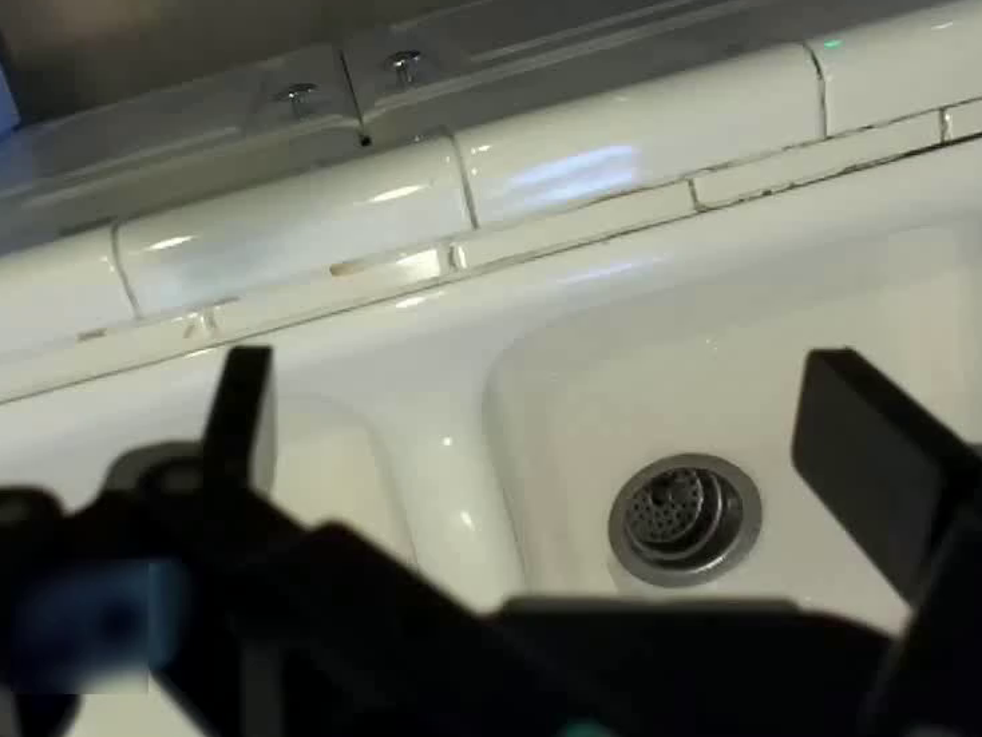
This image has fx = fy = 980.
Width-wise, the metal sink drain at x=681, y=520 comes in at 4.4 inches.
